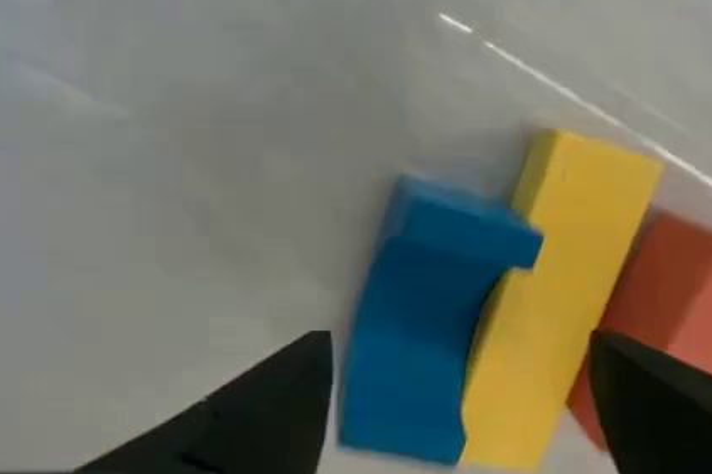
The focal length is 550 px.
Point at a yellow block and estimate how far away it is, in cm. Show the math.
Location: (584, 191)
Endpoints: (475, 462), (603, 144)
Size in pixels = √((603 - 475)² + (462 - 144)²) = 343 px
True size ≈ 8.5 cm
Depth = focal length × true size / size in pixels = 550 × 8.5 / 343 = 13.6 cm
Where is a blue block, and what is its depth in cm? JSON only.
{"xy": [456, 237], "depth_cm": 12.3}
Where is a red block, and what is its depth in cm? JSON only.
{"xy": [707, 297], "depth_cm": 12.6}
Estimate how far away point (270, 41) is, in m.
0.119
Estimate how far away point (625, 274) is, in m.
0.144
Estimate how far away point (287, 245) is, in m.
0.134
